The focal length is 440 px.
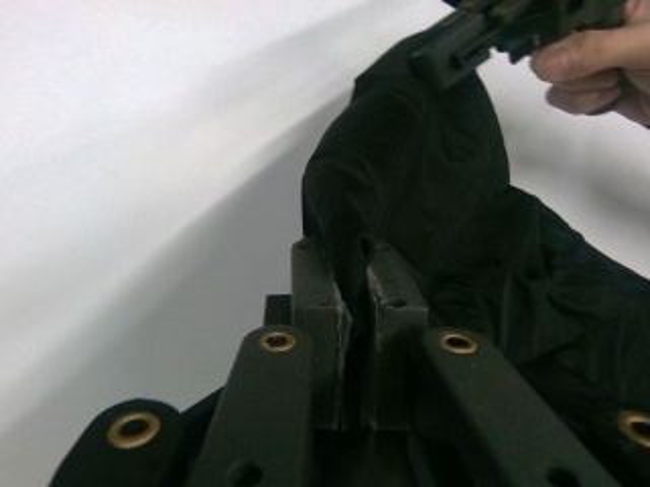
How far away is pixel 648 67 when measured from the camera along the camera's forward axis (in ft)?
0.84

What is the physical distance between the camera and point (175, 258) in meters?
0.19

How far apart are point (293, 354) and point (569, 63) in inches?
9.71

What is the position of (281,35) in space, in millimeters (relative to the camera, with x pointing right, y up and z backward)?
(-32, 151, -317)

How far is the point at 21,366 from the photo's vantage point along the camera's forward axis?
148 mm

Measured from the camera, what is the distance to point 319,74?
30.4 centimetres

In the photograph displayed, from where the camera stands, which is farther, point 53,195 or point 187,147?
point 187,147

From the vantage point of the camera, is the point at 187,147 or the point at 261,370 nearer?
the point at 261,370

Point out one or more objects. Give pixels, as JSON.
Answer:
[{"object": "cloth", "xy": [498, 264]}]

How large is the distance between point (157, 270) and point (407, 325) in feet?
0.44

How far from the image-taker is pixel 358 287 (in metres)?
0.09

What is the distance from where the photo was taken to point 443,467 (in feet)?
0.22

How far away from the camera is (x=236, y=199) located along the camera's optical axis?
0.22 meters

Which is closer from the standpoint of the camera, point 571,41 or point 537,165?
point 571,41

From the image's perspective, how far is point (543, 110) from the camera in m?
0.38

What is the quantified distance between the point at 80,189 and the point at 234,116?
0.319ft

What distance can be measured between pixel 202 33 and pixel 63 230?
17.4 cm

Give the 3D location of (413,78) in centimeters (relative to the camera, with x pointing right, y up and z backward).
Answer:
(4.3, 8.1, -21.7)
